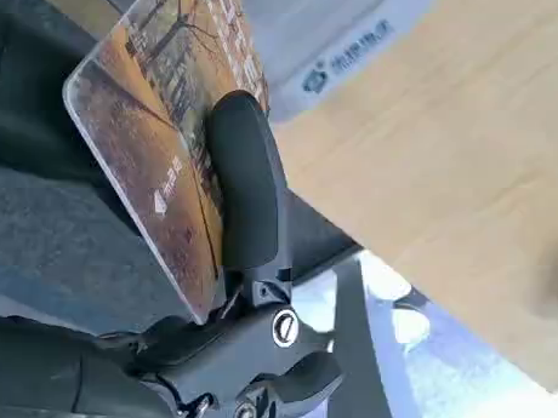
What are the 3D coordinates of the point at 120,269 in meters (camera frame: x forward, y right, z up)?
(1.390, -0.430, -0.165)

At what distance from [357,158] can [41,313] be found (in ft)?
4.700

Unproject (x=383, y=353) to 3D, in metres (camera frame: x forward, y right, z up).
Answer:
(1.332, 0.263, -0.367)

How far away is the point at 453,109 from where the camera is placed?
0.825ft

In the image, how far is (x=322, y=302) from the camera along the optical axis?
1.536m

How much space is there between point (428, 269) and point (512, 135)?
10.2 cm

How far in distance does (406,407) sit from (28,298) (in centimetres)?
104.5

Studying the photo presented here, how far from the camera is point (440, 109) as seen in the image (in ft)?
0.821

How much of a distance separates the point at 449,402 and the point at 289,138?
95.42 inches

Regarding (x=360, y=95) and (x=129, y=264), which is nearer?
(x=360, y=95)

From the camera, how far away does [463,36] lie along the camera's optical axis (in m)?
0.227

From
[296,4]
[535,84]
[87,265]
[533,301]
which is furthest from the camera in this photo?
[87,265]

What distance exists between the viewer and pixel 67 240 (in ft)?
4.198

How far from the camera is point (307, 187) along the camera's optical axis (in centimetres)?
26.8

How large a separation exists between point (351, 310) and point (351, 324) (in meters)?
0.038

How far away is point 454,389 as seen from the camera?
7.466ft

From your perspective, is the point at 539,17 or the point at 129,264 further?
the point at 129,264

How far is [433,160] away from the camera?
27.1 cm

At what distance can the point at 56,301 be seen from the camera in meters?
1.434

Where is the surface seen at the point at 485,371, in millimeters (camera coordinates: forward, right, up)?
(2206, 856, -679)

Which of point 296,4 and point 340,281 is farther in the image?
point 340,281

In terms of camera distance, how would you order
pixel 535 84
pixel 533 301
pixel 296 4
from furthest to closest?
pixel 533 301
pixel 535 84
pixel 296 4

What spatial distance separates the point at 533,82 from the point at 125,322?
1.493 metres
